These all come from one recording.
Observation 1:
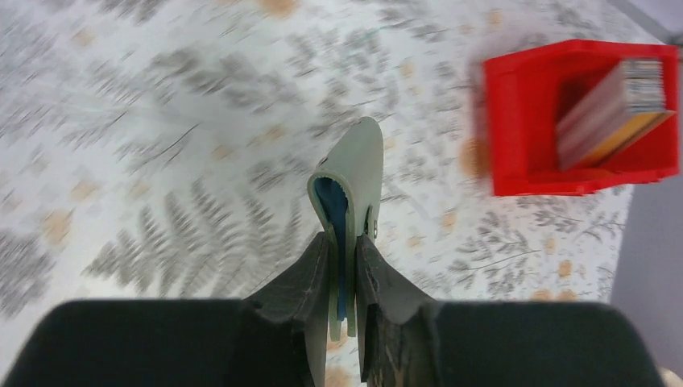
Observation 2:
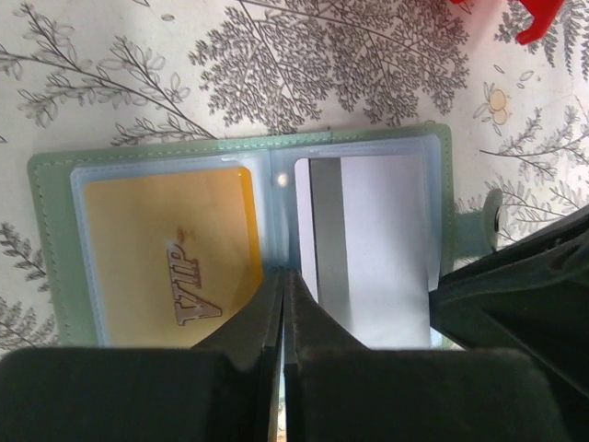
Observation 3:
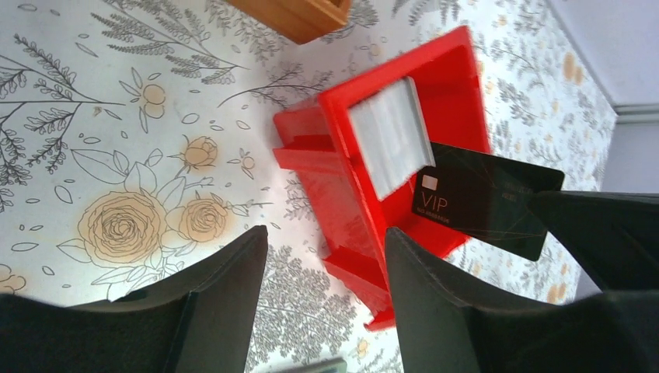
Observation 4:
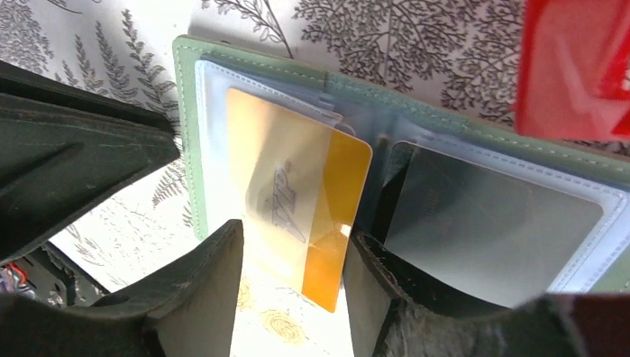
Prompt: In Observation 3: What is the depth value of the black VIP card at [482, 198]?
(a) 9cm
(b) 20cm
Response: (b)

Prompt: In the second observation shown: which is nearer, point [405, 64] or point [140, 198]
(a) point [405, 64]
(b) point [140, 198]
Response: (b)

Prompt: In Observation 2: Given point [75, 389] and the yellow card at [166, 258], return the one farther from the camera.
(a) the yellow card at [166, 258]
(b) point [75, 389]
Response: (a)

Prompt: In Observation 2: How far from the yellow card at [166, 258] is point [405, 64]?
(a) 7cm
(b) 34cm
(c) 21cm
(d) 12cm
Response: (d)

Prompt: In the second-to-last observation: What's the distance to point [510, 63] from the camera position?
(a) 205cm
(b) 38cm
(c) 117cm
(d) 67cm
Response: (b)

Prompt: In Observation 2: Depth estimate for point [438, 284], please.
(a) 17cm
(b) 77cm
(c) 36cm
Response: (a)

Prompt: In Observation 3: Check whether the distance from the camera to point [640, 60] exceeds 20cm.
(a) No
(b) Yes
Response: (b)

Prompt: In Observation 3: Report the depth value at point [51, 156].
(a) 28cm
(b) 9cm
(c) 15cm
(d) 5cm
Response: (c)

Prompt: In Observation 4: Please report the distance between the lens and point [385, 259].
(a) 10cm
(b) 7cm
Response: (a)

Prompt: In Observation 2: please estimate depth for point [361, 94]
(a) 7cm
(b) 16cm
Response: (b)

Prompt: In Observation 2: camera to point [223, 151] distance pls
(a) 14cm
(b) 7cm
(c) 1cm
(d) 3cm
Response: (a)

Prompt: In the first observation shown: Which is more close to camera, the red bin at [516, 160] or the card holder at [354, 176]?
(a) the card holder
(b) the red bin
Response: (a)

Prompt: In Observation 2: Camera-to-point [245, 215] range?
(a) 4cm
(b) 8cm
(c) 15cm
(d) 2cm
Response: (c)

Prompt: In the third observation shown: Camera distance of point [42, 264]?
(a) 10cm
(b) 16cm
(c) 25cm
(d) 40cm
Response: (b)

